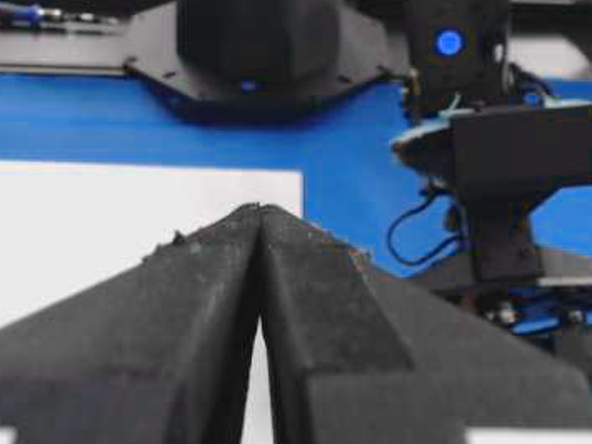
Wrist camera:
Looking through the camera, the spot at (292, 189) is about 27in away.
A straight line from the spot at (292, 189) to the spot at (424, 406) would be 24in long.
Between the spot at (589, 346) and the spot at (35, 117), the distance is 18in.
